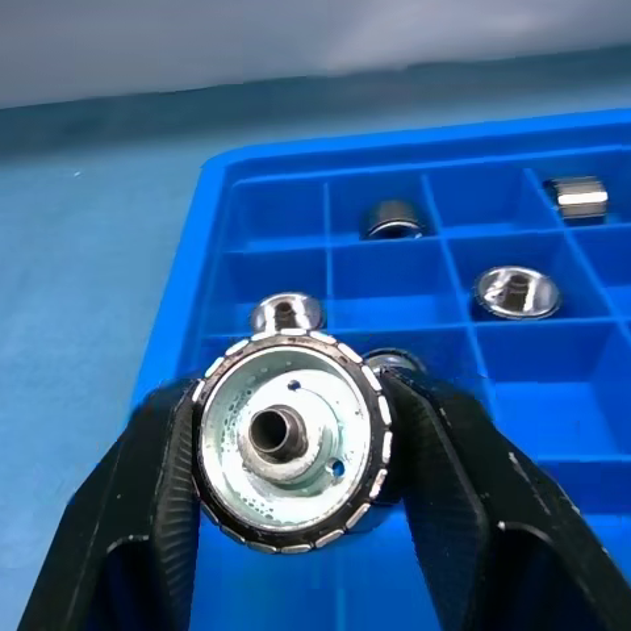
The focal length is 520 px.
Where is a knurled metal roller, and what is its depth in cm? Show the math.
Location: (289, 439)
Endpoints: (293, 329), (297, 552)
Size in pixels = sqrt((297 - 293)^2 + (552 - 329)^2) = 223 px
Physical size: about 3.7 cm
Distance from the camera = focal length * physical size / size in pixels = 520 * 3.7 / 223 = 8.6 cm
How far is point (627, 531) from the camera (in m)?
0.169
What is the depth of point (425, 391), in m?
0.081
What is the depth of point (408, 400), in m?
0.084
